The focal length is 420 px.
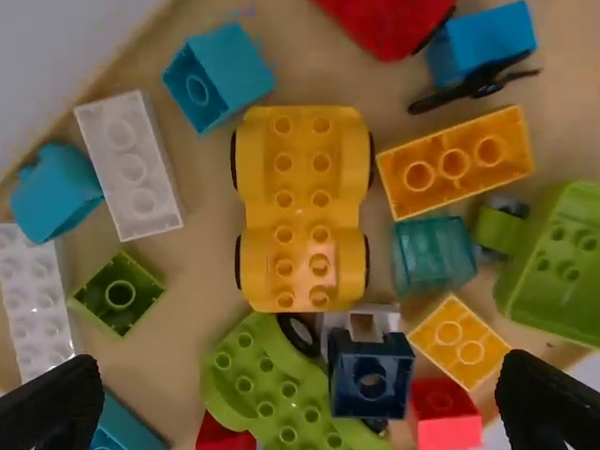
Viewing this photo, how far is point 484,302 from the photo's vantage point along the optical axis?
0.223 metres

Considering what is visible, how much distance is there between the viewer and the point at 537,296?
0.640 feet

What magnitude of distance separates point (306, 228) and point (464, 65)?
0.305 feet

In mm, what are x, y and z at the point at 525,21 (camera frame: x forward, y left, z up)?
(163, -89, 81)

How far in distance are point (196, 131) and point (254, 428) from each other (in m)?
0.149

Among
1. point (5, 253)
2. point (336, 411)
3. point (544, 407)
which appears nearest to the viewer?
point (544, 407)

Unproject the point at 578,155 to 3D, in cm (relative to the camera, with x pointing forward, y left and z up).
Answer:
(20.4, -13.8, 3.4)

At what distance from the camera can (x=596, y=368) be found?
9.31 inches

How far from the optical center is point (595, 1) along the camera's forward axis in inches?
7.35

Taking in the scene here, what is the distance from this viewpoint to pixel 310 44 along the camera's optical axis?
0.192m

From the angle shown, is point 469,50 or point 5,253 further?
point 5,253

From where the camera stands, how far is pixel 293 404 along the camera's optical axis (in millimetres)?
201

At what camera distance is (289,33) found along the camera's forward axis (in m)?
0.191

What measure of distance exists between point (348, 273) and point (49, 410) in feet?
0.421

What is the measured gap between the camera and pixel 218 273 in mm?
221

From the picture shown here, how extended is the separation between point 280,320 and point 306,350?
0.064ft

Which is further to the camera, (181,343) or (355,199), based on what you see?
(181,343)

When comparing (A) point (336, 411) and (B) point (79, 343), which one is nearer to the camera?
(A) point (336, 411)

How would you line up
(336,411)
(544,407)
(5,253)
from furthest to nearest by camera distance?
1. (5,253)
2. (336,411)
3. (544,407)

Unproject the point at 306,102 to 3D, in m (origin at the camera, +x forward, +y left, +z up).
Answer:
(0.199, -0.003, 0.059)

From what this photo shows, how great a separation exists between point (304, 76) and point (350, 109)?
0.030 meters

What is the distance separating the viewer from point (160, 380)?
23.6 cm

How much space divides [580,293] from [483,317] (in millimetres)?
49
